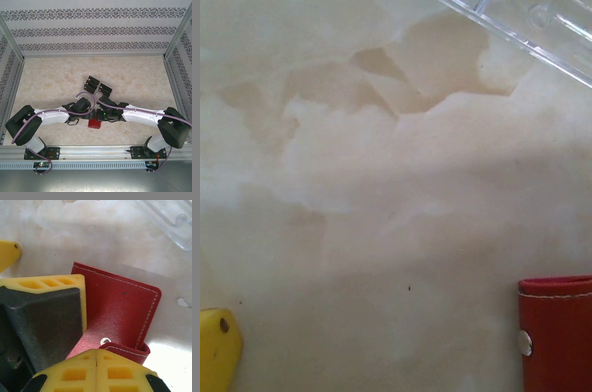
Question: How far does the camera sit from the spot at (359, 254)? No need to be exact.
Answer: about 10 centimetres

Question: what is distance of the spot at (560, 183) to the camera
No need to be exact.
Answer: about 11 centimetres

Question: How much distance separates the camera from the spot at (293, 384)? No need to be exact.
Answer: about 10 centimetres

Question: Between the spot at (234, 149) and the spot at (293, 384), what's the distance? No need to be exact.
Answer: about 6 centimetres

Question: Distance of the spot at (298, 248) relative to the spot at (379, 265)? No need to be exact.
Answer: about 2 centimetres

